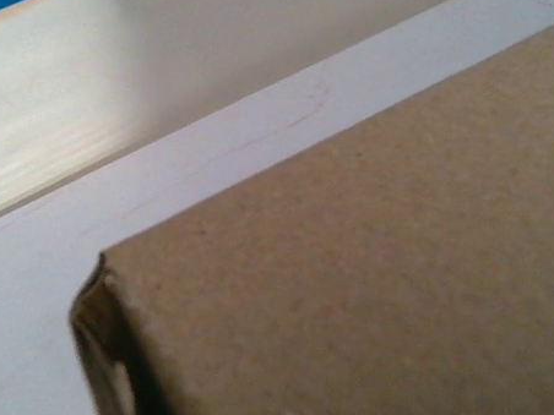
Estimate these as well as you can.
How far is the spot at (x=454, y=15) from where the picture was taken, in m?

0.461 metres.

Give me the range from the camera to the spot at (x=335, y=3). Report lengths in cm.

The camera is 45.0 centimetres from the spot at (x=335, y=3).

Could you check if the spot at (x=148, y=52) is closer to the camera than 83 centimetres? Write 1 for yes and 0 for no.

1

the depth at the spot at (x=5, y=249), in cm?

That's 33.3 centimetres.

